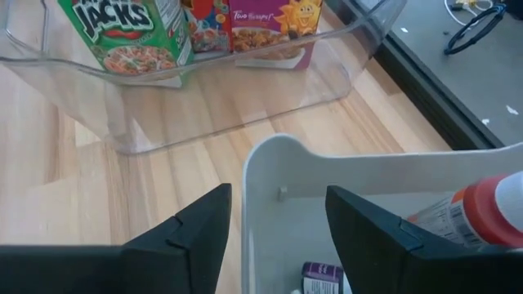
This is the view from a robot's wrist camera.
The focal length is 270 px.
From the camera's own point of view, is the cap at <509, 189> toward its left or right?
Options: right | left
right
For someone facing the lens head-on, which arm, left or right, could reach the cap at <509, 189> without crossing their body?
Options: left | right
left
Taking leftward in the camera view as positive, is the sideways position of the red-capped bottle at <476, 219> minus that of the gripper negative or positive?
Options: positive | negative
negative
